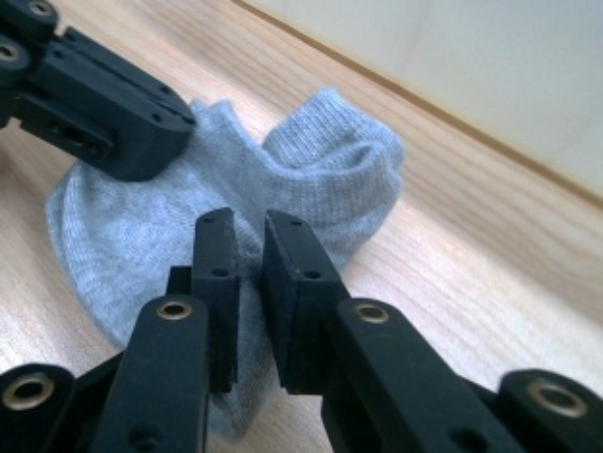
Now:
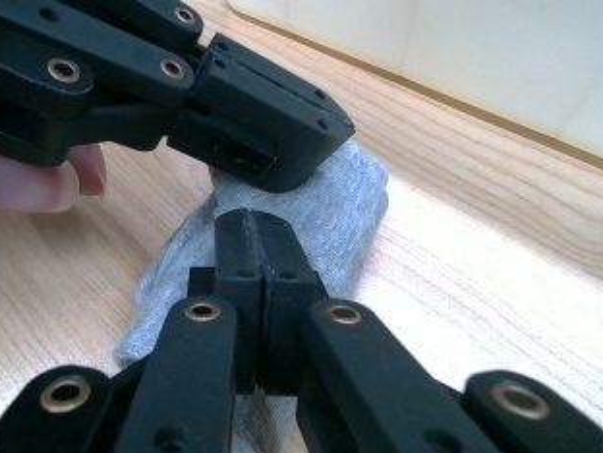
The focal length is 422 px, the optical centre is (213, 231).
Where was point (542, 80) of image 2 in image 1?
[542, 107]
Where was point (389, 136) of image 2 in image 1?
hidden
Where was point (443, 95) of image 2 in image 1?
[439, 110]
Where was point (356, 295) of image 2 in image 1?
hidden
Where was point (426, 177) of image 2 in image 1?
[418, 194]
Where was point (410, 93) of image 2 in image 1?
[405, 104]
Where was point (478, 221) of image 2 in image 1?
[468, 245]
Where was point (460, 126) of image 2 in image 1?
[454, 144]
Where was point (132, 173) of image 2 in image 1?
hidden
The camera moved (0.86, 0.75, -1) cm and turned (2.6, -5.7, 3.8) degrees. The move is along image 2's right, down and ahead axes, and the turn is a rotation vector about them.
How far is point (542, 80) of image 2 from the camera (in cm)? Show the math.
In image 1: (542, 107)
Lens distortion: small
Without the rotation = (542, 107) rotated by (-2.6, 5.7, -3.8) degrees = (601, 93)
Parallax in x = 601 − 542 = 59 px
Pixels from centre = 601 − 213 = 388 px
Depth = (focal length × move right − pixels from centre × move ahead) ÷ parallax = (422 × 0.86 − 388 × (-1)) ÷ 59 = (362.92 − (-388)) ÷ 59 = 750.92 ÷ 59 = 12.7 cm
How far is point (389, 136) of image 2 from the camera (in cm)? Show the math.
In image 1: hidden, so can't triangulate
Depth ≈ 15.5 cm
